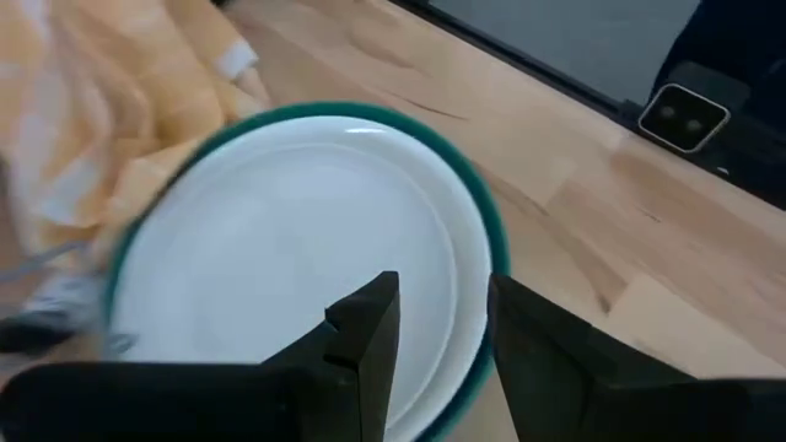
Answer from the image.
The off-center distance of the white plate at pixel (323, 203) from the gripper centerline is 61 millimetres to the left.
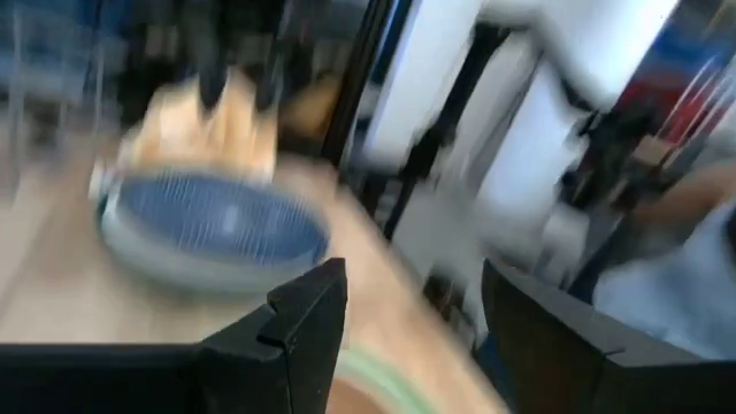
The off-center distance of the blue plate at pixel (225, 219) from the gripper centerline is 187 millimetres to the left.
